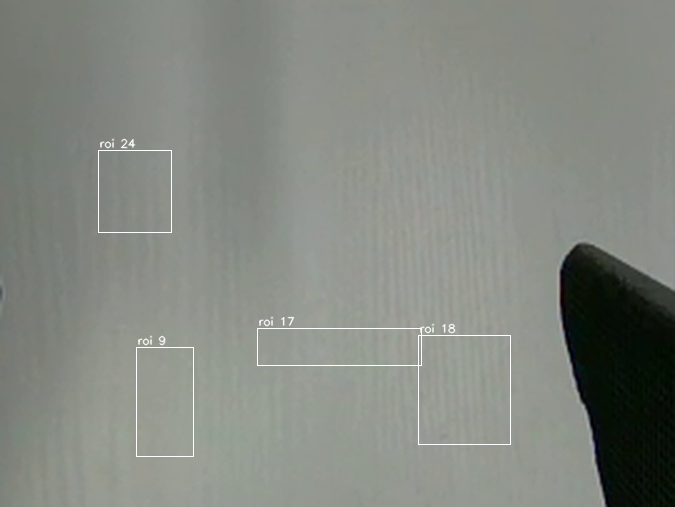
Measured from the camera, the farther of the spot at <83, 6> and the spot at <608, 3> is the spot at <608, 3>.
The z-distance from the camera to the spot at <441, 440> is thirty-seven centimetres.
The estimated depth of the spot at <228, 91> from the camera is thirty-three centimetres.
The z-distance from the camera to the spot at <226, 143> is thirty-four centimetres.
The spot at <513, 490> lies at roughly thirty-eight centimetres from the camera.
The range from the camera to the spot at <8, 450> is thirty-three centimetres.
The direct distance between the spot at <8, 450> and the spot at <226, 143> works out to thirteen centimetres.
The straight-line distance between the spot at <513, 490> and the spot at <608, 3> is nineteen centimetres.
